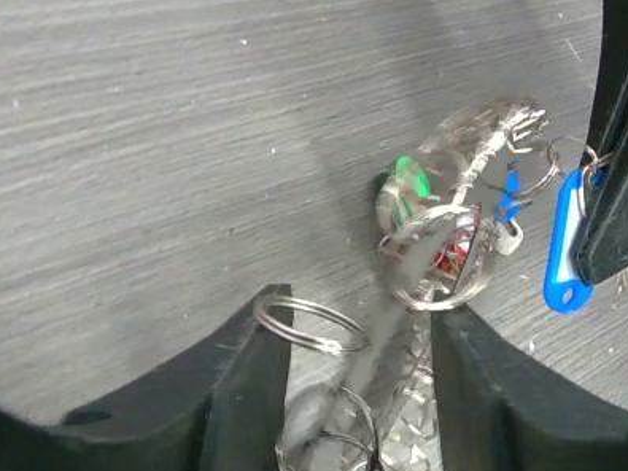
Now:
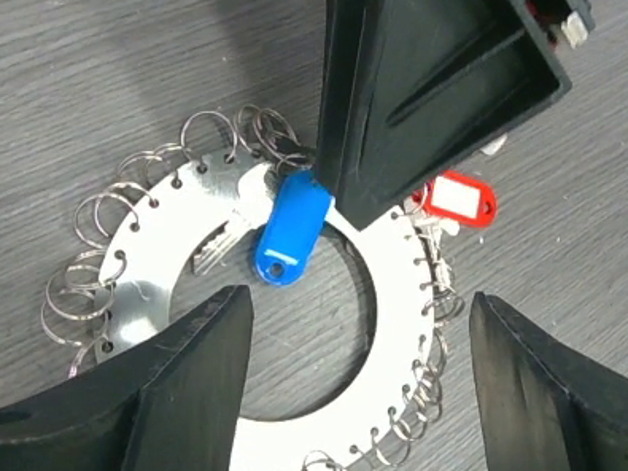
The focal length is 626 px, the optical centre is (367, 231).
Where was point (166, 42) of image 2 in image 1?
[218, 131]
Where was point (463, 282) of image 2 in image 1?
hidden
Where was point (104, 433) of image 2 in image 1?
on the gripper
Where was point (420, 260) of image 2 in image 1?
hidden
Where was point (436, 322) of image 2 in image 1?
hidden
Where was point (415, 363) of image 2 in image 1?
out of view
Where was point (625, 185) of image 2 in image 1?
out of view
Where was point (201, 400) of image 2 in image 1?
on the gripper
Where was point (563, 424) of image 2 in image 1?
on the gripper
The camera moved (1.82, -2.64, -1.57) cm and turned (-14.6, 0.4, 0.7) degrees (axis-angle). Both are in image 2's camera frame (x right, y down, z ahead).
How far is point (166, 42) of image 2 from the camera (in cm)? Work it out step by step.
Match in image 1: (218, 131)
Lens distortion: small
With the camera's turn undone = (218, 131) rotated by (14.6, -0.4, -0.7) degrees = (199, -42)
Disparity in y = -42 - 42 = -84 px
Pixels from centre = -42 - 231 = -273 px
Depth = (focal length × move down - pixels from centre × move ahead) / disparity = (626 × (-2.64) - (-273) × (-1.57)) / (-84) = (-1652.64 - 428.61) / (-84) = -2081.25 / (-84) = 24.8 cm
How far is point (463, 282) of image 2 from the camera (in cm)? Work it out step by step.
Match in image 1: hidden, so can't triangulate
Depth ≈ 30.1 cm
